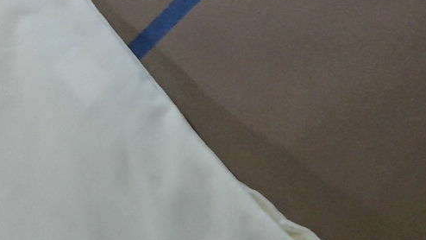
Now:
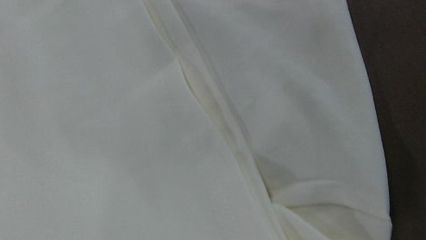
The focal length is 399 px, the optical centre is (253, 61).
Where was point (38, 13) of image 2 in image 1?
out of view
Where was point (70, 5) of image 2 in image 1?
out of view
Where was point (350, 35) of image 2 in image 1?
out of view
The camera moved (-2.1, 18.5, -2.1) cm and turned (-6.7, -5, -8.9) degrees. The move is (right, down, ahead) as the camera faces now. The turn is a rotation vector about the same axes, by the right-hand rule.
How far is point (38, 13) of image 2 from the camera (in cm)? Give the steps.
Same point in image 1: out of view, so can't triangulate
Depth by eye ≈ 24.6 cm
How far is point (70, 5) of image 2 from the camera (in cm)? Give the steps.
Same point in image 1: out of view, so can't triangulate
Depth by eye ≈ 23.8 cm
